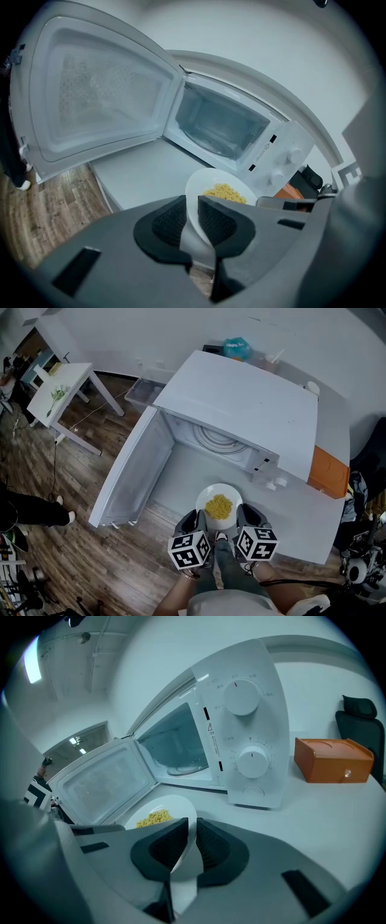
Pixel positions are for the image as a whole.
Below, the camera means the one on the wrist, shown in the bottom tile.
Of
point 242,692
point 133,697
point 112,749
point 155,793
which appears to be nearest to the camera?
point 242,692

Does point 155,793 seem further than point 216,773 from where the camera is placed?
Yes

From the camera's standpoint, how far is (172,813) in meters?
0.15

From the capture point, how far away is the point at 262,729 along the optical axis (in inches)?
3.33

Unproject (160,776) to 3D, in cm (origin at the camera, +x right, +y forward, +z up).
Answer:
(-14.0, 37.4, -1.9)

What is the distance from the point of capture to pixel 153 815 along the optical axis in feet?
0.49

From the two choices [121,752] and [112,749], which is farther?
[121,752]

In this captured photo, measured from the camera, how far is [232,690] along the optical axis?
0.07 meters

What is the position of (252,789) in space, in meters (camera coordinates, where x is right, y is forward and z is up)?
(0.095, 0.131, -0.028)

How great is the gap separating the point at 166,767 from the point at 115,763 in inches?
8.63

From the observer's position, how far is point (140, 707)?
1.09 m

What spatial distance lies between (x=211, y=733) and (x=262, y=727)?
8.8 centimetres

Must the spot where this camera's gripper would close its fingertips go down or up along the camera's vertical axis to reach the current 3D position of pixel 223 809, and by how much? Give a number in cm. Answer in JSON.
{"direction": "down", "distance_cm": 3.1}

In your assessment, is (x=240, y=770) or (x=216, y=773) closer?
(x=240, y=770)

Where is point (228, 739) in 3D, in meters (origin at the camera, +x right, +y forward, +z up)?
(0.048, 0.115, 0.045)

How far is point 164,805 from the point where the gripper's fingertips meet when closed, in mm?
70

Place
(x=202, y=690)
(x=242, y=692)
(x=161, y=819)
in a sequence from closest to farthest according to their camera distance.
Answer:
1. (x=242, y=692)
2. (x=202, y=690)
3. (x=161, y=819)

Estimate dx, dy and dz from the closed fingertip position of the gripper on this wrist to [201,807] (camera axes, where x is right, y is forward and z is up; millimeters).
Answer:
(28, 111, -36)

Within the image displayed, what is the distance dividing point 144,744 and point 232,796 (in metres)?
0.38

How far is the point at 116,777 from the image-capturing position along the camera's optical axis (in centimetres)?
27.9

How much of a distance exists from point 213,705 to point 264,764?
0.10m

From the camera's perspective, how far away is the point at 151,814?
152 millimetres

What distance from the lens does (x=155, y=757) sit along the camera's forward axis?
41.9cm

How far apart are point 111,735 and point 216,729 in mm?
2991

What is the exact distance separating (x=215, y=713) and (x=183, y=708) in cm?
10.0

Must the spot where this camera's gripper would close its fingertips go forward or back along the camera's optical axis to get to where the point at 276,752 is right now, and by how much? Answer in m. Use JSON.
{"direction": "back", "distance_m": 0.020}

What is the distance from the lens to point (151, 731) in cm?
29.5
